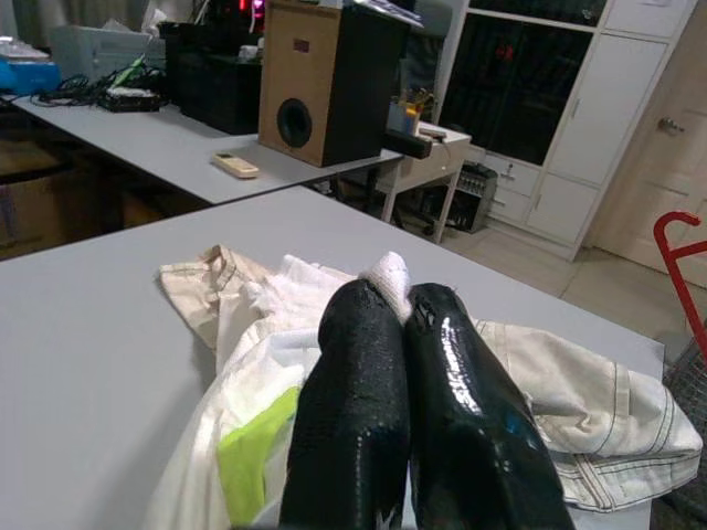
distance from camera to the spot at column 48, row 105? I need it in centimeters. 110 cm
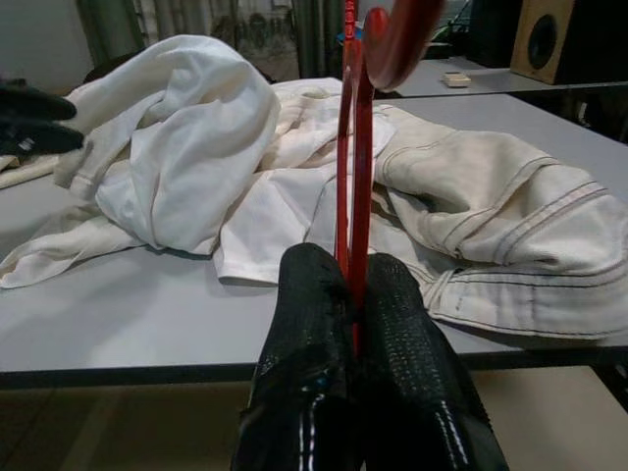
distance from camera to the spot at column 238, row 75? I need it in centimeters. 30 cm
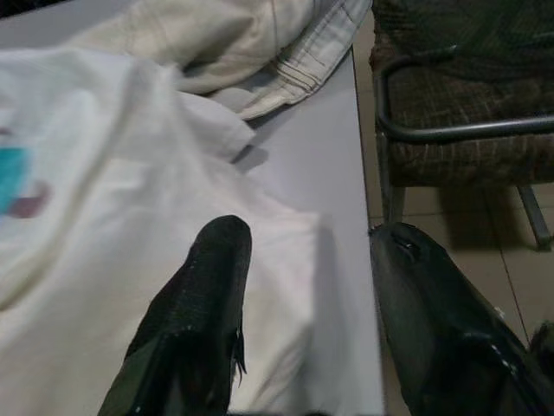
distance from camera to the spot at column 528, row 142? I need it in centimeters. 60 cm
